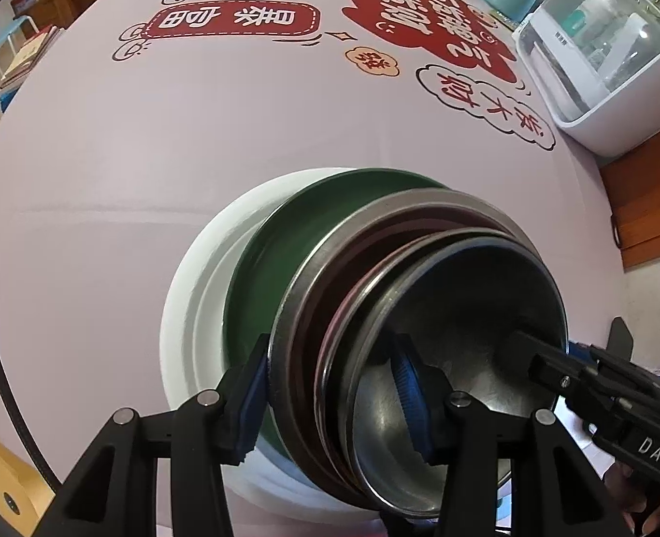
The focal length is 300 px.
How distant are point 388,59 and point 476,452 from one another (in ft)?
1.092

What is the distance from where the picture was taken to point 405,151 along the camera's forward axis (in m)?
0.225

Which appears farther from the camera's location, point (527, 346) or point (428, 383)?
point (527, 346)

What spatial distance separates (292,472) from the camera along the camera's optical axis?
131 mm

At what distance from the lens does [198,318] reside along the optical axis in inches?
5.91

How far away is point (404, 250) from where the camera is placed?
0.304ft

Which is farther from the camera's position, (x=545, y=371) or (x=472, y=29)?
(x=472, y=29)

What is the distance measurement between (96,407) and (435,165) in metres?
0.316

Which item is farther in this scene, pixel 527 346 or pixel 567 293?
pixel 567 293

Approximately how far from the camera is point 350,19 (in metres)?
0.265

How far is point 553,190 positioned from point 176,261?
375mm

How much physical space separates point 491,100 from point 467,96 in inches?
1.62

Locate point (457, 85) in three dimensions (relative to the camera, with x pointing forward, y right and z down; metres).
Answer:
(0.268, 0.143, -0.206)

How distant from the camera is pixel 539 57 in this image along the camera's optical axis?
0.289 meters

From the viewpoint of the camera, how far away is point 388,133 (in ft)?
0.743

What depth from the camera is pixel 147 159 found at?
18.1 centimetres

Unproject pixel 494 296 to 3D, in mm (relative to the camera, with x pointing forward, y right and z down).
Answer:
(119, 74, 13)

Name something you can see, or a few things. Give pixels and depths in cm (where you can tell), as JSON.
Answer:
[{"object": "white plate", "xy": [188, 297], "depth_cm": 15.0}, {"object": "white lidded appliance", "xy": [624, 74]}, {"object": "green plate", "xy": [275, 248], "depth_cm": 14.9}, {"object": "pink tablecloth", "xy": [116, 180], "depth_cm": 17.2}, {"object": "smaller steel bowl", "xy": [478, 306], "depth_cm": 12.2}, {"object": "steel-rimmed bowl", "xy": [313, 277], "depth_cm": 9.6}]
